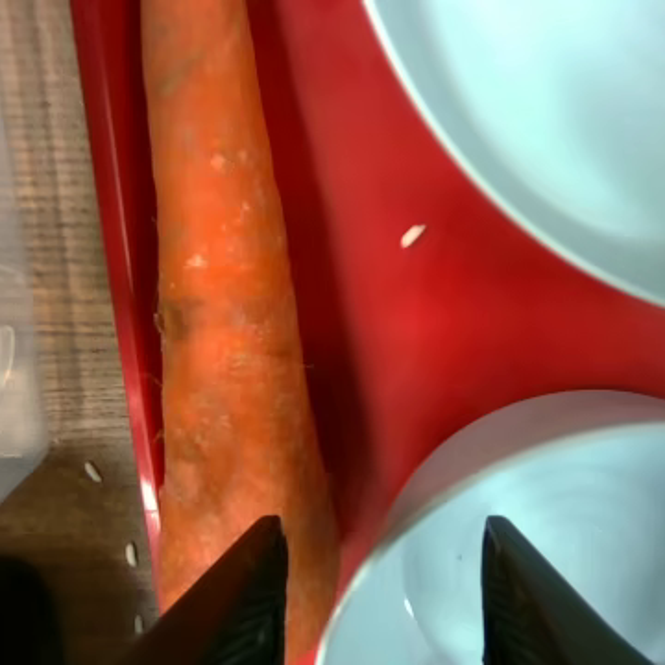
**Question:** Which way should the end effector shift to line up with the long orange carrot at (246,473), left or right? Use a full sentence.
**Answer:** The lateral correction needed for the long orange carrot at (246,473) is to the left.

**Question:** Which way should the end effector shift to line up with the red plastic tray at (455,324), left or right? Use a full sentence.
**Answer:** The lateral correction needed for the red plastic tray at (455,324) is to the right.

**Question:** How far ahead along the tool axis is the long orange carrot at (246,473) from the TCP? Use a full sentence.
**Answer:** Looking down the gripper's axis, the fingertips are behind the long orange carrot at (246,473) by 1.8 cm.

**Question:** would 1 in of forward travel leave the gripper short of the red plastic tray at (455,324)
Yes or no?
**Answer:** Yes.

